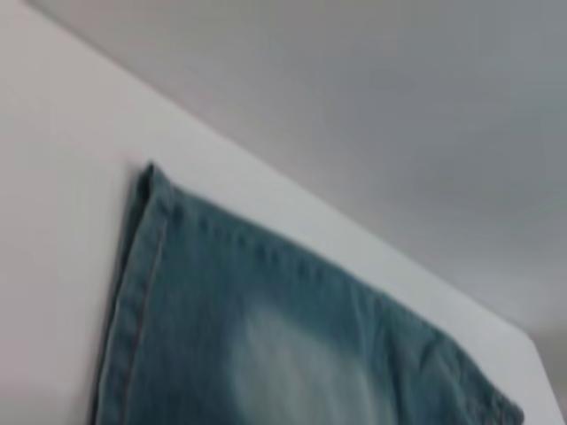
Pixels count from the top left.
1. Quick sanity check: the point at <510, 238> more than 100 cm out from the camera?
No
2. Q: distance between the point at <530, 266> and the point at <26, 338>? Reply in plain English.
Straight-line distance, the point at <530, 266> to the point at <26, 338>: 58.1 cm.
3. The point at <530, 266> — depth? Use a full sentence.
The camera's distance to the point at <530, 266> comes out to 64.5 cm.
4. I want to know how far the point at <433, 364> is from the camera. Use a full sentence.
Measured from the camera, the point at <433, 364> is 49.9 cm away.
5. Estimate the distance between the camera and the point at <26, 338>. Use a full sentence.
The point at <26, 338> appears at a camera distance of 22.7 cm.
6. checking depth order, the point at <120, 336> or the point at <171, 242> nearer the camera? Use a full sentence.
When the point at <120, 336> and the point at <171, 242> are compared by distance to the camera, the closer is the point at <120, 336>.
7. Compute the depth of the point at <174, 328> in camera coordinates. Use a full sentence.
From the lens, the point at <174, 328> is about 28.6 cm away.
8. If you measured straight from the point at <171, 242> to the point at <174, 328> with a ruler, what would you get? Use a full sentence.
Between the point at <171, 242> and the point at <174, 328>, the distance is 5.2 cm.
